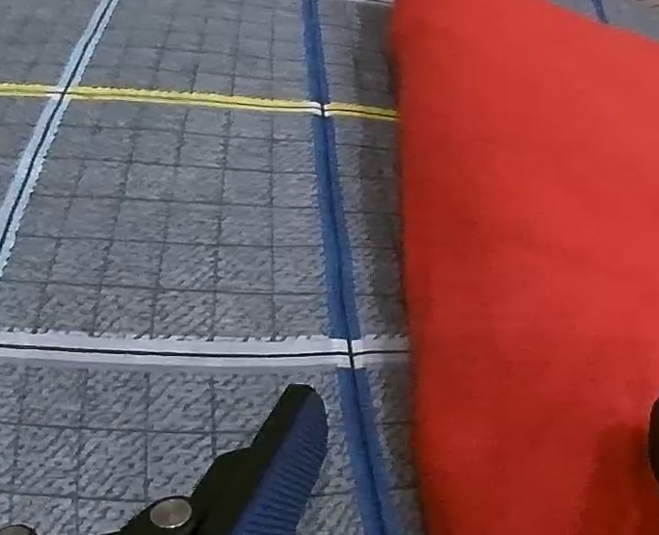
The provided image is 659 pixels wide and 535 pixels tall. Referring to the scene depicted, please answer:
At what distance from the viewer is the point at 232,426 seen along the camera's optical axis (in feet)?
0.448

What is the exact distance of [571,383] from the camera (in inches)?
4.80

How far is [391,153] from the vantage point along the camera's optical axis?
0.713 feet

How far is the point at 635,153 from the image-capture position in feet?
0.546

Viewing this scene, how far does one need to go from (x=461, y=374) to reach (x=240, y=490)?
0.197 feet

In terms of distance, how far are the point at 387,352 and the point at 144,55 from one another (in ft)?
0.534

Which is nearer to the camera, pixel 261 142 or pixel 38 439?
pixel 38 439

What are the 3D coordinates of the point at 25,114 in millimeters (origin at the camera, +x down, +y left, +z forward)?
(-52, 115, 193)

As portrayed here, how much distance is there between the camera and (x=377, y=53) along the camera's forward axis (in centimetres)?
26.5

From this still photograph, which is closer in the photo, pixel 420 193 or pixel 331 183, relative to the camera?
pixel 420 193

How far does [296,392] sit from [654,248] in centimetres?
10.7

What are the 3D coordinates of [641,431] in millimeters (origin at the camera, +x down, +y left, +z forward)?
(38, -67, 115)

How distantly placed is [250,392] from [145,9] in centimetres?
20.1

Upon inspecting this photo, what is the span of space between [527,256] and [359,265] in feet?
0.180

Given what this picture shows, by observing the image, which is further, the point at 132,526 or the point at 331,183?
the point at 331,183

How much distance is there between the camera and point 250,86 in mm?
230

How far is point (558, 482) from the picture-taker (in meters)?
0.110

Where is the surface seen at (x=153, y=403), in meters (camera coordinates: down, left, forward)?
(0.032, 0.043, 0.136)

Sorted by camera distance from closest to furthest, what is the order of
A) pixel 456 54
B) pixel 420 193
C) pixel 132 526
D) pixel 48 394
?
pixel 132 526 < pixel 48 394 < pixel 420 193 < pixel 456 54

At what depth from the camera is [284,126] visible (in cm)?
21.5

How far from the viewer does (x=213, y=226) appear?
0.581 ft

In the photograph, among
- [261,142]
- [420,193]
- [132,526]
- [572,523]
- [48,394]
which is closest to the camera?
[132,526]
